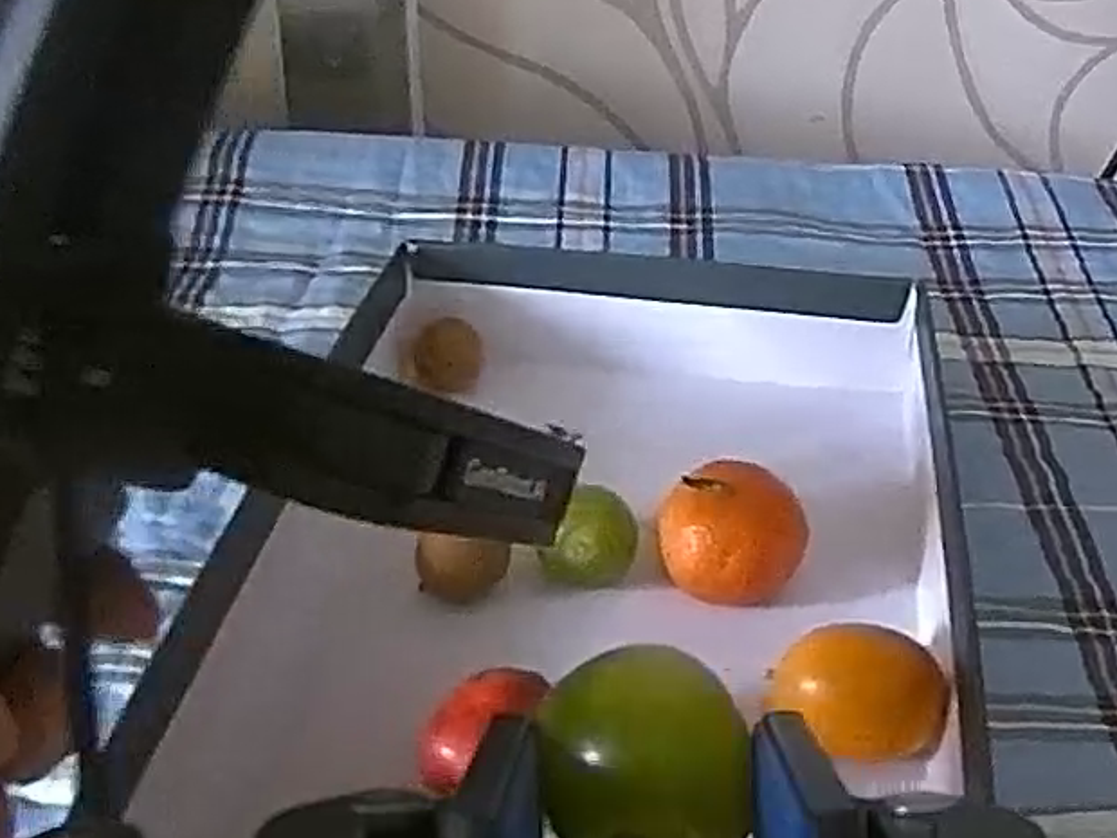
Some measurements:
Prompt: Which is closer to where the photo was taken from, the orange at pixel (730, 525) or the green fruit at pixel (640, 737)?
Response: green fruit

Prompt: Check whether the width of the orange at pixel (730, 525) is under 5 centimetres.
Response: yes

